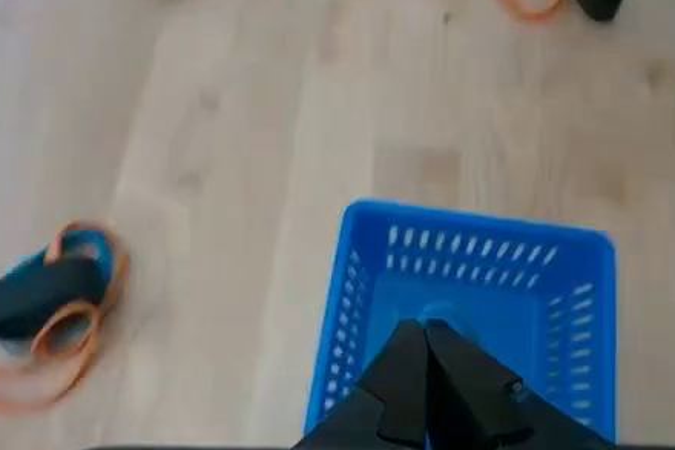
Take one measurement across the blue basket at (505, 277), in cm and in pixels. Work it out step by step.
Actual size ≈ 11.3 cm
Opposite edges: (325, 315), (614, 323)
Apparent size = sqrt((614 - 325)^2 + (323 - 315)^2) = 289 px
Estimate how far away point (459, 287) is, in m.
0.254
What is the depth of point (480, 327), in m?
0.249
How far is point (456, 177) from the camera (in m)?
0.276
